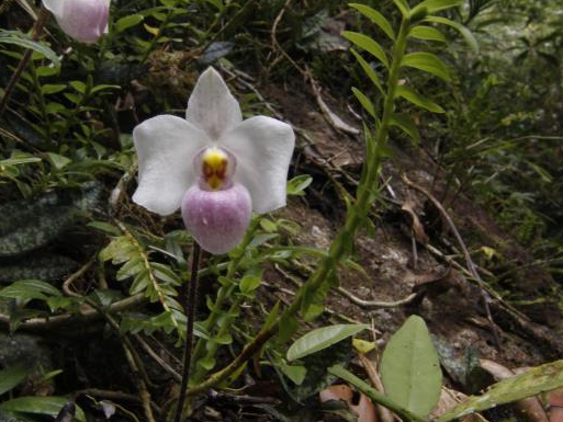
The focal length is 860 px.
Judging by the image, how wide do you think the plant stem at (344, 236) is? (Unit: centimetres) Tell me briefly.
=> The width across the plant stem at (344, 236) works out to 0.9cm.
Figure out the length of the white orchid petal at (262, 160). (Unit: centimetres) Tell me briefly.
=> A ruler laid along the white orchid petal at (262, 160) would read about 4.5cm.
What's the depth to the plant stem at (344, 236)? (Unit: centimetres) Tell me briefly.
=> From the lens, the plant stem at (344, 236) is about 39.8cm away.
